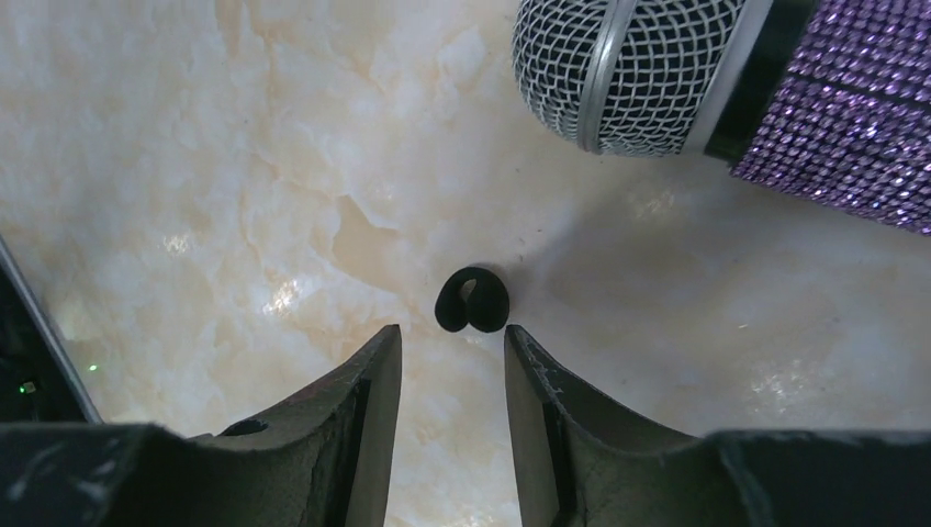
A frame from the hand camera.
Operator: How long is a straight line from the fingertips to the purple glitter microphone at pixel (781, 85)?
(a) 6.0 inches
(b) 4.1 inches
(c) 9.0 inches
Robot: b
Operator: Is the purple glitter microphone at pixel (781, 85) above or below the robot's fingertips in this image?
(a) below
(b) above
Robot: b
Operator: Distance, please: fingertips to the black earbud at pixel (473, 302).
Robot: 0.6 inches
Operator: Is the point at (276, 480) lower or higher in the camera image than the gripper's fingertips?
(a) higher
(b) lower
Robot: b
